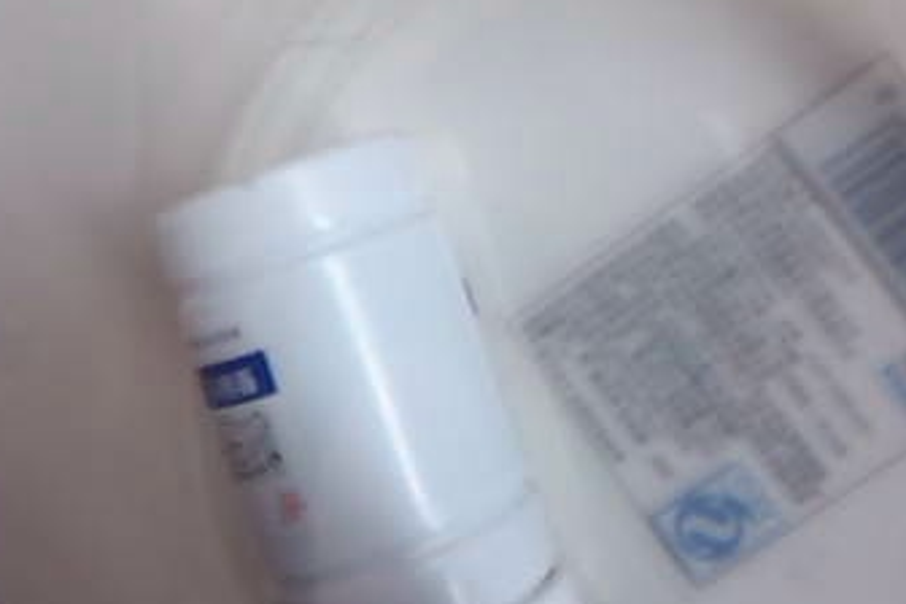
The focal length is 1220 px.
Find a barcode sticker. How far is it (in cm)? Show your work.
Position in the image: (810, 316)
Edge pixels: (706, 187), (895, 457)
Span in the image = √((895 - 706)² + (457 - 187)²) = 330 px
Real span ≈ 4.0 cm
Depth = focal length × real span / span in the image = 1220 × 4.0 / 330 = 14.8 cm
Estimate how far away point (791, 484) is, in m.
0.155
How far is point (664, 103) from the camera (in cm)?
15.7
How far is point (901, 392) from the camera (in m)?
0.152
